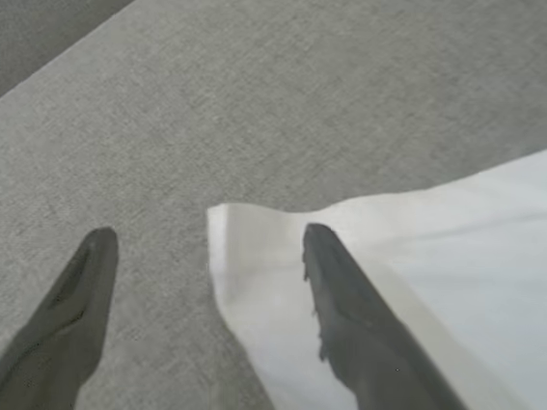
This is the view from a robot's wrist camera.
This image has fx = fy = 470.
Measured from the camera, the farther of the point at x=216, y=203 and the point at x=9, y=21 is the point at x=9, y=21.
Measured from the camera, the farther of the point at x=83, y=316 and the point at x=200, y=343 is the point at x=200, y=343.
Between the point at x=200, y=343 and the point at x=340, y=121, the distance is 3.0 in.
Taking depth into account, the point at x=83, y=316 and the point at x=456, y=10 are 5.7 in apart.
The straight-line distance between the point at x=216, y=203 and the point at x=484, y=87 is 3.4 in.
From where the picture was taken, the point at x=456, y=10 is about 6.2 in away.
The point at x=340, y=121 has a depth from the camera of 5.8 in.
